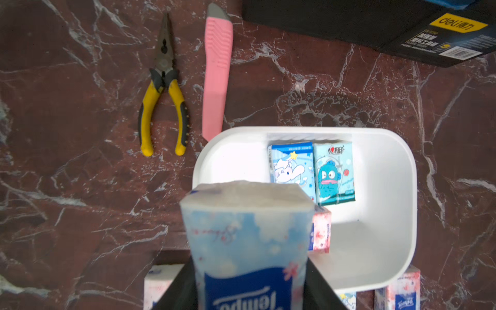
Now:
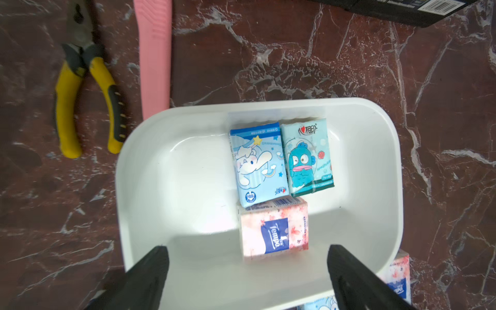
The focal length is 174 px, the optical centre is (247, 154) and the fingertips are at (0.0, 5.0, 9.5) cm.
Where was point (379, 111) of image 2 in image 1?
[400, 141]
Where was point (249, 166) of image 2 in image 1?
[285, 176]
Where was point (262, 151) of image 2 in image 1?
[297, 165]
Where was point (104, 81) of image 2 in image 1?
[178, 98]
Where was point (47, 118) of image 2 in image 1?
[130, 123]
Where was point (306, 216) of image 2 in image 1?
[329, 223]
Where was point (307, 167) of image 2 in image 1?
[334, 181]
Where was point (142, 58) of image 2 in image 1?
[207, 82]
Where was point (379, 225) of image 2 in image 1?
[393, 240]
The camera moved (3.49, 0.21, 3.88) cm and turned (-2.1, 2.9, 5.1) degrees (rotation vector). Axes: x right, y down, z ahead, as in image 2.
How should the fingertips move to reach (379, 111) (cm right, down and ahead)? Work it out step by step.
Match in image 1: (400, 141)
Lens distortion: small, but non-square pixels can throw off triangulation
Depth by eye ~ 16.1 cm
Right of the camera ~ 12.2 cm
Down from the camera ~ -3.7 cm
From the fingertips = (right, down, depth) - fingertips = (12.2, -3.7, 16.1) - (0.0, 5.0, 9.5) = (12.2, -8.7, 6.6) cm
If I closed now, would that point be between the fingertips? no
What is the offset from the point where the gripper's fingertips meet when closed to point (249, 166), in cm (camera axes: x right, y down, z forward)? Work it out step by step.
Match in image 1: (285, 176)
Lens distortion: small
With the camera's turn undone = (285, 176) rotated by (2.1, -2.9, -5.1) degrees = (277, 166)
Shift in x = 277 - 249 = 28 px
Pixels from centre = 277 - 247 = 30 px
Depth = (focal length * move right - pixels from centre * move ahead) / shift = (174 * 3.49 - 30 * 3.88) / 28 = (607.26 - 116.4) / 28 = 490.86 / 28 = 17.5 cm
Right of the camera = (x - centre x) * depth / focal length = (249 - 247) * 17.5 / 174 = 0.2 cm
Down from the camera = (y - centre y) * depth / focal length = (166 - 154) * 17.5 / 174 = 1.2 cm
From the fingertips = (right, down, depth) - fingertips = (0.2, 1.2, 17.5) - (0.0, 5.0, 9.5) = (0.2, -3.8, 8.0) cm
If I closed now, would that point be between the fingertips? no
